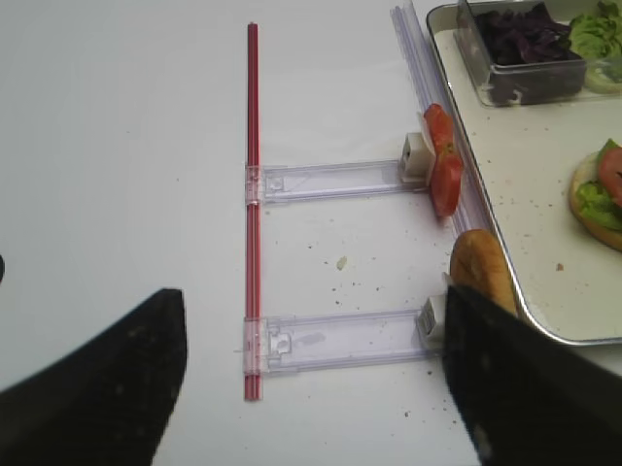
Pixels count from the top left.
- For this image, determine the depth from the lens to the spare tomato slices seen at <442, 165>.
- 35.7 centimeters
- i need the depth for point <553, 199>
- 39.1 centimeters
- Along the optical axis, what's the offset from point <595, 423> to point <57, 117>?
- 40.2 centimeters
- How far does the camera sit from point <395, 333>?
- 33.5 centimeters
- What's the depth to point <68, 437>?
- 6.6 centimeters
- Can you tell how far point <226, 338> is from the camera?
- 33.7 centimeters
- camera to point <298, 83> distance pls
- 48.0 centimeters
